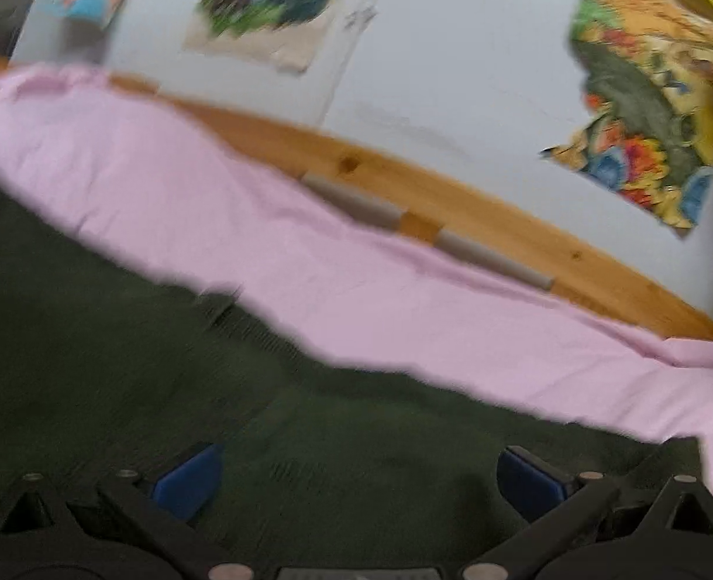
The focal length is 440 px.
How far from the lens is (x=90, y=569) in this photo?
0.05 meters

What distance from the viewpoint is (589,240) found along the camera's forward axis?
0.52m

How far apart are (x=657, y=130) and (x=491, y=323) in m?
0.39

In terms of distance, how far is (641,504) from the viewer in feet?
0.23

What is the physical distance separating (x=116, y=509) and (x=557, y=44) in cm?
66.0

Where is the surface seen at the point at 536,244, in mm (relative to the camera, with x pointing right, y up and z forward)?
(208, 57, 476)

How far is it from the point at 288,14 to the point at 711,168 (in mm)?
665

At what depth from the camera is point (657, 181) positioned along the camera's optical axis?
18.85 inches

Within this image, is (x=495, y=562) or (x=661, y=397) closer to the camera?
(x=495, y=562)

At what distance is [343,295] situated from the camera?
410 millimetres

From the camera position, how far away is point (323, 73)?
586 mm

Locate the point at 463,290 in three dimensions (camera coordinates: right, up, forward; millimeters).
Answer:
(114, 1, 457)

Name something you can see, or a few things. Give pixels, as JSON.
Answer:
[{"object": "garment", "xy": [91, 360]}]

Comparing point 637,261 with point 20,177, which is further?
point 637,261

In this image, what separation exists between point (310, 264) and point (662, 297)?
419 mm

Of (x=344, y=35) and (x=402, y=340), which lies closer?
(x=402, y=340)

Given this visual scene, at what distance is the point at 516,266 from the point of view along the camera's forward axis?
48.8cm

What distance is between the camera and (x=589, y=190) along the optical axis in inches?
20.16
